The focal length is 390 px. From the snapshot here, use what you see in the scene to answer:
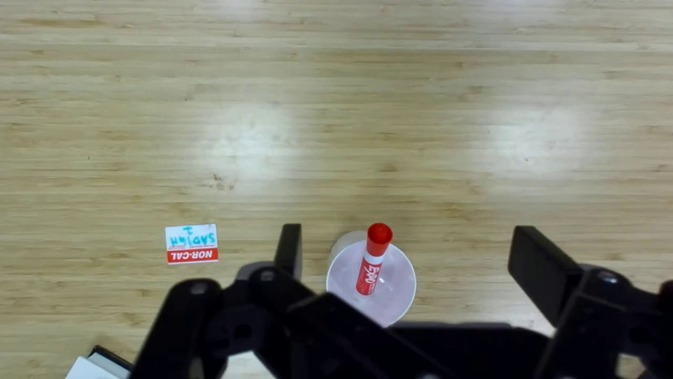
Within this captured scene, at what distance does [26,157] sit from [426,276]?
1.372 ft

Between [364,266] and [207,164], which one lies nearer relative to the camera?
[364,266]

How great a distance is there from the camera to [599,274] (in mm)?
116

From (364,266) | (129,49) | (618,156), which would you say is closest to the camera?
(364,266)

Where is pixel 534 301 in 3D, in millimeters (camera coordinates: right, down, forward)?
(73, 41, 142)

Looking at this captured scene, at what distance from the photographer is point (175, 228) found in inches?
15.33

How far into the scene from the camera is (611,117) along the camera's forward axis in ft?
1.31

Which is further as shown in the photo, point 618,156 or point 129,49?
point 618,156

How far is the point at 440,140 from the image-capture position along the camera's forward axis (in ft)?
1.30

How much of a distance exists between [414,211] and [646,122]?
25.8 centimetres

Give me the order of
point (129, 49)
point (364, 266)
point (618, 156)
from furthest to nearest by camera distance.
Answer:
1. point (618, 156)
2. point (129, 49)
3. point (364, 266)

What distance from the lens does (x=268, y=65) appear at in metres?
0.38

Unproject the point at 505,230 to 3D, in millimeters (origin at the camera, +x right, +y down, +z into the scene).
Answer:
(177, 42, 406)

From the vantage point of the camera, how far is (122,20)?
375mm

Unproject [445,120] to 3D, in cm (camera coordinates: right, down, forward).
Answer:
(11.1, -7.2, 39.5)

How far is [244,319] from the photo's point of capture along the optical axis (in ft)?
0.37

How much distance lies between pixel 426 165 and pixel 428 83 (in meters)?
0.08

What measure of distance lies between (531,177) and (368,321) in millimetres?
373

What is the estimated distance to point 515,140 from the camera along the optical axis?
1.311 ft

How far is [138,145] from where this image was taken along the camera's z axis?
0.38 m

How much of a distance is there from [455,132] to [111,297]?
1.271ft

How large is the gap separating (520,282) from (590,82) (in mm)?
338
